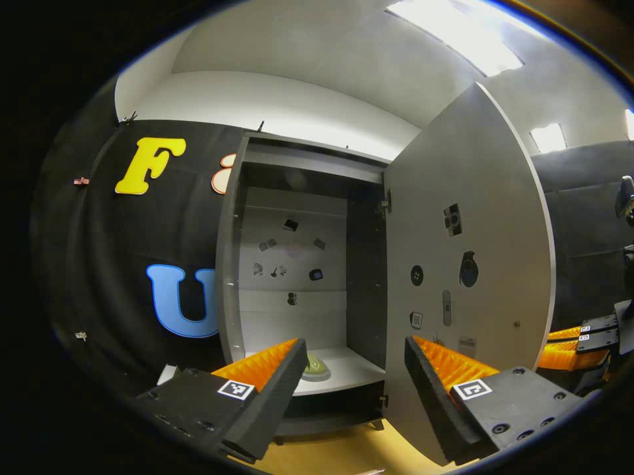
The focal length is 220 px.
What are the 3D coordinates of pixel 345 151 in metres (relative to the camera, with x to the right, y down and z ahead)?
(0.065, -0.254, 0.502)

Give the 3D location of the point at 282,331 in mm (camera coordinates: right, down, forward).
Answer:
(-123, 339, 613)

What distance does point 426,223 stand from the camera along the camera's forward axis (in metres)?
0.342

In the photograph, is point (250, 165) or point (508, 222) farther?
point (250, 165)

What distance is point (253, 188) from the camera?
0.697 m

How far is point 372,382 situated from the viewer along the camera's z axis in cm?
38.2

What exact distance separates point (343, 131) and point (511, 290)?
1238 mm

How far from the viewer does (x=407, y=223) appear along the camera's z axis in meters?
0.403

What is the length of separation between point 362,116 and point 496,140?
129.3cm

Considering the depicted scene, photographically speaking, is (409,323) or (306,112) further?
(306,112)

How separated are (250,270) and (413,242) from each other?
49.0 cm

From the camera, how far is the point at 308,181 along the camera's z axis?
588 millimetres

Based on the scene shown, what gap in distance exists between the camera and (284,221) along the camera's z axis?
2.333 ft

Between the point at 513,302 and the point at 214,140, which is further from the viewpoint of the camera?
the point at 214,140

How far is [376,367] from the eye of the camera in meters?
0.452

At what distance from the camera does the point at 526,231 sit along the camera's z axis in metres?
0.149

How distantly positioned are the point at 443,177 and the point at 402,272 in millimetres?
229
